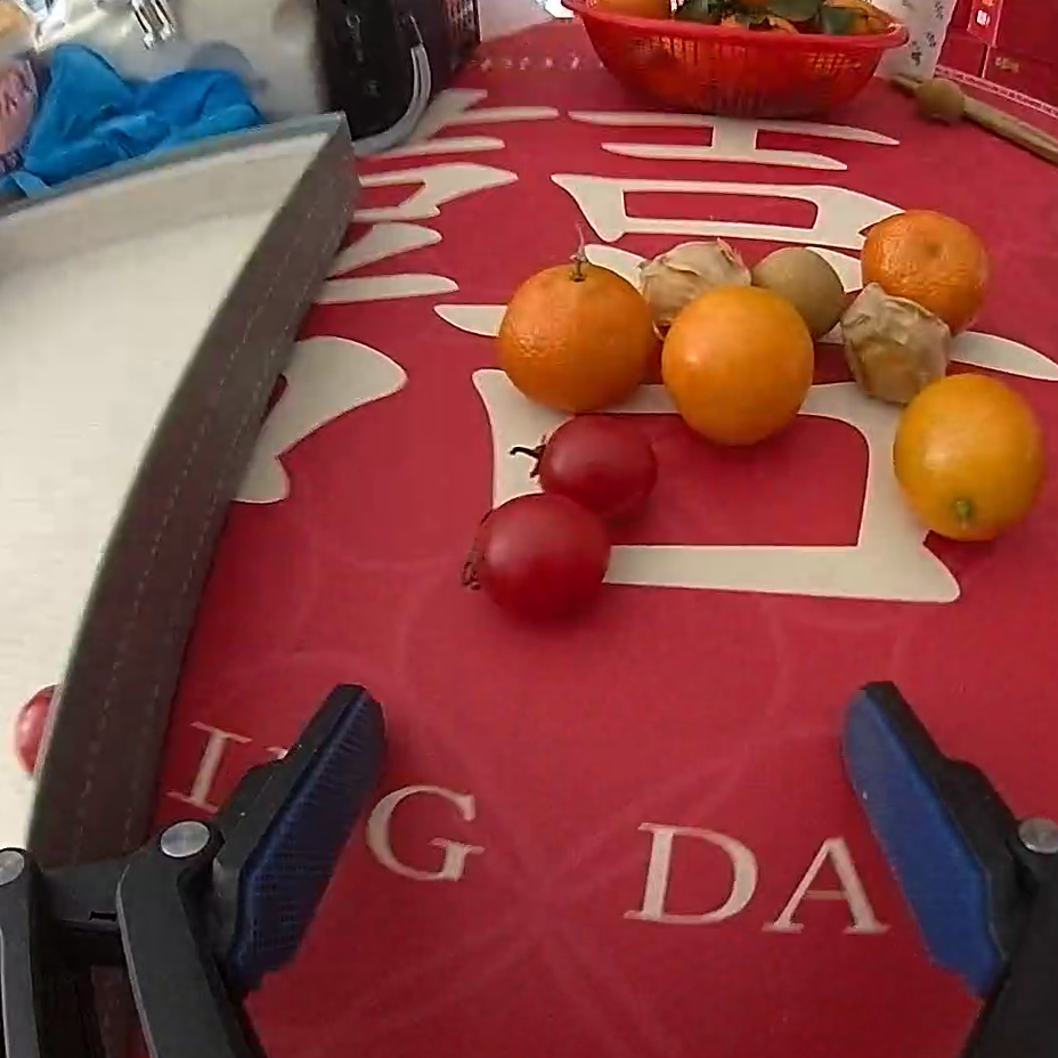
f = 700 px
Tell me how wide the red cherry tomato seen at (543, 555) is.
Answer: 2.4 cm.
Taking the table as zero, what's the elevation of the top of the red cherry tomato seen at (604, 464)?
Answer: 1.9 cm.
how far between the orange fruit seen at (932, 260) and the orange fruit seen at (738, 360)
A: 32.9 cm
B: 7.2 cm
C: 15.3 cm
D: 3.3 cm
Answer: B
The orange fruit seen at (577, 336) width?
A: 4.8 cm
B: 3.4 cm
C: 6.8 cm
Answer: B
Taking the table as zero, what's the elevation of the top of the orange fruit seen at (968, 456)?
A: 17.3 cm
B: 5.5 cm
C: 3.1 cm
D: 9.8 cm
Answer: C
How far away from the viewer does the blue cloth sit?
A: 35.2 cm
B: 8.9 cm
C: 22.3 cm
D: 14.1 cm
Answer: C
